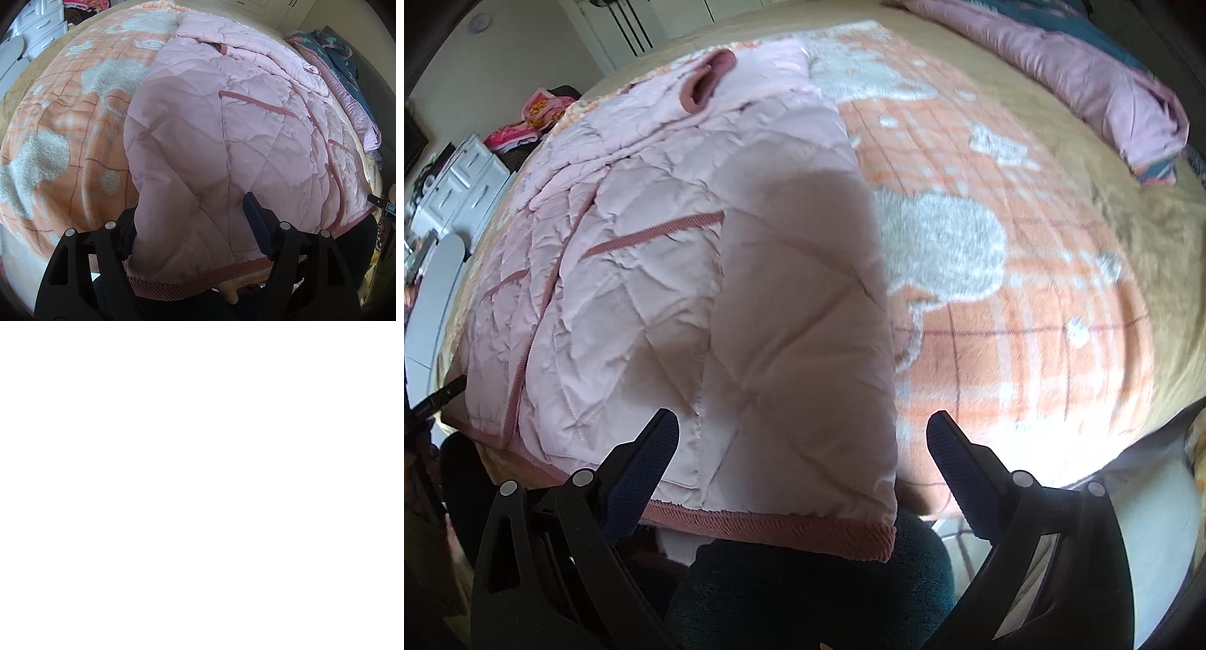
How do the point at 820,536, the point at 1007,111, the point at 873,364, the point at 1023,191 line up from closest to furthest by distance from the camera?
the point at 820,536, the point at 873,364, the point at 1023,191, the point at 1007,111

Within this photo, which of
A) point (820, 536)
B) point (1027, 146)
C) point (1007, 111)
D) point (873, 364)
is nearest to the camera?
point (820, 536)

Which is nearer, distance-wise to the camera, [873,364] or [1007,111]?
[873,364]

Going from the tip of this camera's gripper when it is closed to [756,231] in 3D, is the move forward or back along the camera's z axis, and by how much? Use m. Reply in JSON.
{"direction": "forward", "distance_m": 0.034}

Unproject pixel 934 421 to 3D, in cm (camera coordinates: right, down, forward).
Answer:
(4.8, 3.4, 10.2)

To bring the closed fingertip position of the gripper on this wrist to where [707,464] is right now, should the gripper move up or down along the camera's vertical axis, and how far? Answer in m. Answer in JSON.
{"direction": "down", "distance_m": 0.021}

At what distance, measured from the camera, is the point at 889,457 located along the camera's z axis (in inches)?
4.09

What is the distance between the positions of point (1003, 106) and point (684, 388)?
42.4 cm

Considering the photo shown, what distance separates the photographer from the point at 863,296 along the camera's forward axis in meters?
0.13

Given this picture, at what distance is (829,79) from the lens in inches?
11.73

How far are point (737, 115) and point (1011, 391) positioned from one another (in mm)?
319

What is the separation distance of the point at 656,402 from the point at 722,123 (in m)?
0.27

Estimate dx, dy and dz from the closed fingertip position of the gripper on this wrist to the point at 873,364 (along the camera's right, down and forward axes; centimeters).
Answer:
(2.7, -2.2, -1.0)

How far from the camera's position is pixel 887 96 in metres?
0.26

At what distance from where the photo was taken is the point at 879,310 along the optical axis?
0.13 metres

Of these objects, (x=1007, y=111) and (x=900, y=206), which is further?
(x=1007, y=111)

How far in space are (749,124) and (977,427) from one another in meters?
0.28

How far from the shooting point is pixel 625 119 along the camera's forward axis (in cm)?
25.7

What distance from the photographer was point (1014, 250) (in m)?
0.15

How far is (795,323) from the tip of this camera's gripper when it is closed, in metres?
0.04

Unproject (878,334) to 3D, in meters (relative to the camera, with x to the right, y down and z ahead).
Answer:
(0.031, 0.003, 0.126)

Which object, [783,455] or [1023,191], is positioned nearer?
[783,455]

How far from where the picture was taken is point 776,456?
0.11m

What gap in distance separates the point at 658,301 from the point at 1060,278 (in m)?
0.24

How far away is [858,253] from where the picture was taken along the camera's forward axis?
14.1 cm

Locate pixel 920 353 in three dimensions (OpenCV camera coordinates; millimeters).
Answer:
(59, 13, 146)

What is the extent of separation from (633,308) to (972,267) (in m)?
0.20
